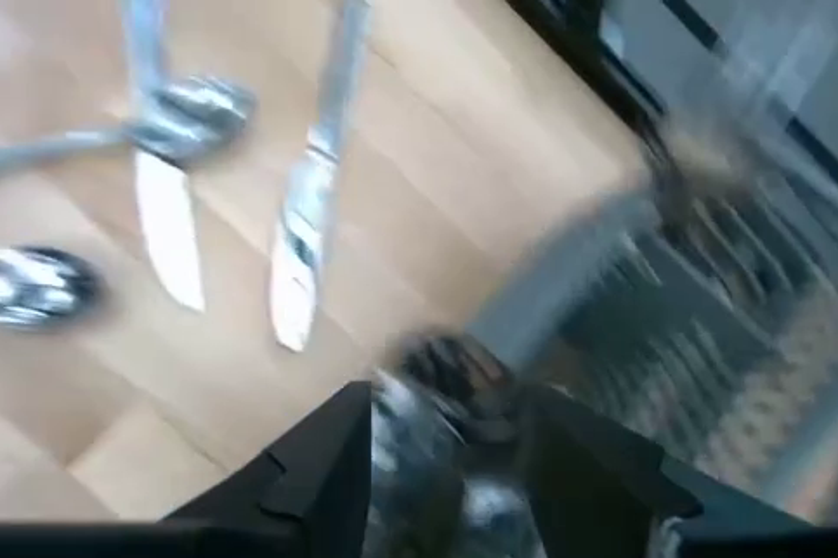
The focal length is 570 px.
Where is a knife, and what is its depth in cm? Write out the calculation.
Location: (304, 217)
Edges: (293, 169), (334, 176)
Span in pixels = √((334 − 293)² + (176 − 169)²) = 42 px
True span ≈ 2.3 cm
Distance = focal length × true span / span in pixels = 570 × 2.3 / 42 = 31.2 cm
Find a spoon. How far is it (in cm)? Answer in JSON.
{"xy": [30, 286], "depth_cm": 25.3}
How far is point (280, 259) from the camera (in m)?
0.31
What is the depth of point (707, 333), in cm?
23.3
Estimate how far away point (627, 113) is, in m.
0.38
